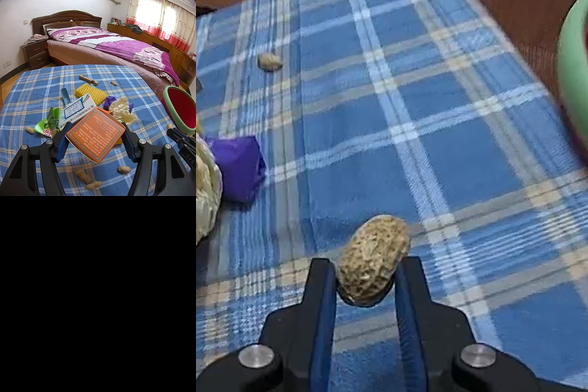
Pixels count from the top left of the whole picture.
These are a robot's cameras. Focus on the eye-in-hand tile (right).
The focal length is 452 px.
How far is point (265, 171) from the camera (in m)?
0.245
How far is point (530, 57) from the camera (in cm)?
71.1
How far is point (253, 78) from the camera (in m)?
0.322
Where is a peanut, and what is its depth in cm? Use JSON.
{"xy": [372, 260], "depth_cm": 12.6}
